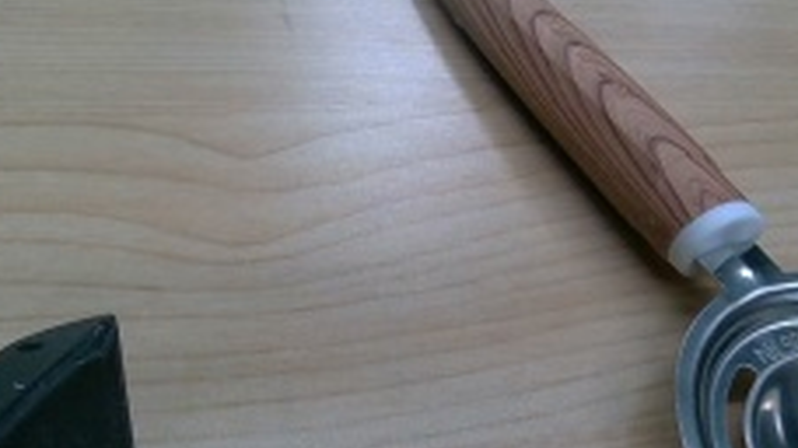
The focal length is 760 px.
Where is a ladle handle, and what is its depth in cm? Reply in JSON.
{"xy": [624, 138], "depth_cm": 15.3}
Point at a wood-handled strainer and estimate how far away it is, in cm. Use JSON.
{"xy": [778, 337], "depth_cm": 13.6}
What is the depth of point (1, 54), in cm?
16.9
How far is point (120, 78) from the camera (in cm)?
17.0
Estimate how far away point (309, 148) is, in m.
0.164
